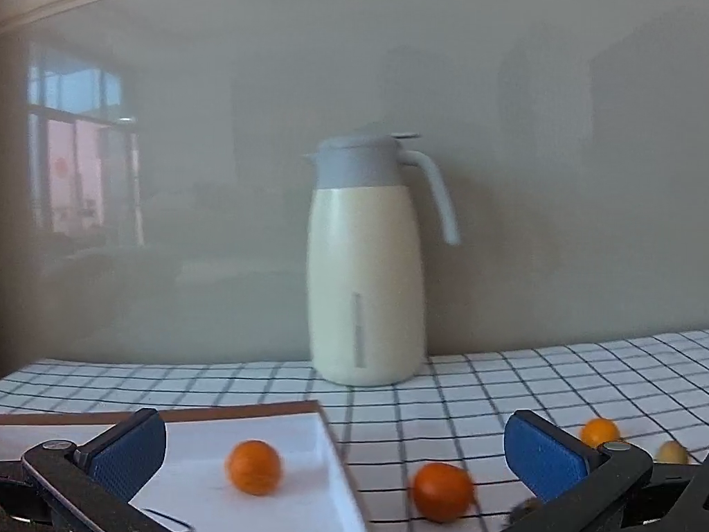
Always grabbing the leftmost remaining item in view, which of the round orange fruit seen at (254,469) or the cream thermos jug gets picked second?
the cream thermos jug
To keep the round orange fruit seen at (254,469) from colliding with the cream thermos jug, which sideways direction in the image should it not be moved, left or right?
right
Were both items moved onto the same ray from the camera without changing their distances, which would be the occluder, the round orange fruit seen at (254,469) or the cream thermos jug?
the round orange fruit
Would a stick that only spans the distance from the camera to the round orange fruit seen at (254,469) be long enough to touch the cream thermos jug from the camera?
no
Reading the photo as a north-up map, which of the cream thermos jug or the round orange fruit seen at (254,469) would you reach first when walking in from its southern edge?
the round orange fruit
